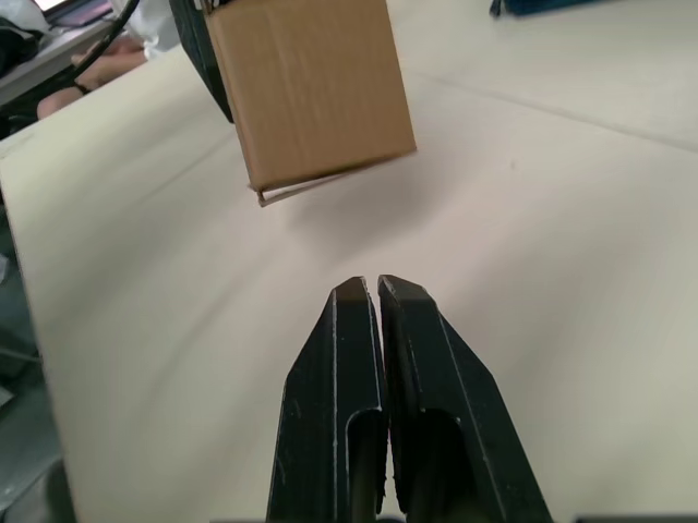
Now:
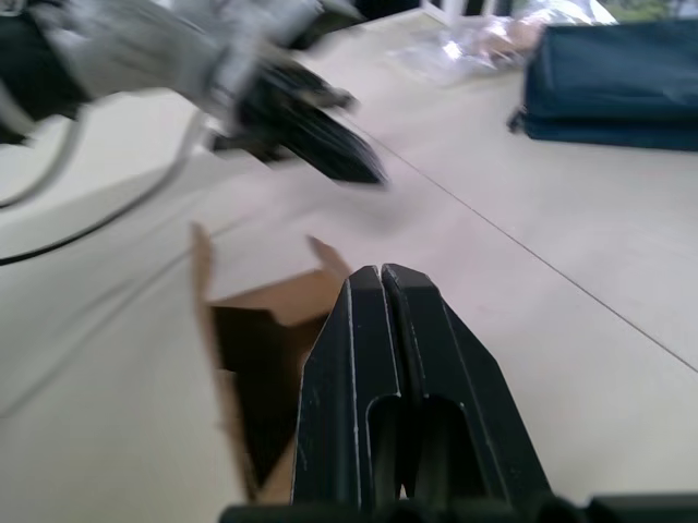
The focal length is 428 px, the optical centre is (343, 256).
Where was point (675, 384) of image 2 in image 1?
out of view
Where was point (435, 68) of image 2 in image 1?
out of view
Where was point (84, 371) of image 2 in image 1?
[167, 303]
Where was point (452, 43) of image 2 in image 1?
out of view
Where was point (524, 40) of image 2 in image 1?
out of view
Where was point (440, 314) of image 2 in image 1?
on the gripper
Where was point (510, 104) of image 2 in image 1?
out of view
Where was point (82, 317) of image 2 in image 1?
[148, 266]
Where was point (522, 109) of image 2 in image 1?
out of view
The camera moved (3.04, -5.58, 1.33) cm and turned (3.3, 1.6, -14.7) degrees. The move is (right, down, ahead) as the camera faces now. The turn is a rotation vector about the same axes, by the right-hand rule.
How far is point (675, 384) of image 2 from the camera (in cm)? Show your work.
Match in image 1: out of view, so can't triangulate
Depth by eye ≈ 21.3 cm
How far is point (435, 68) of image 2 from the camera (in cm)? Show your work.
Match in image 1: out of view, so can't triangulate
Depth by eye ≈ 51.9 cm
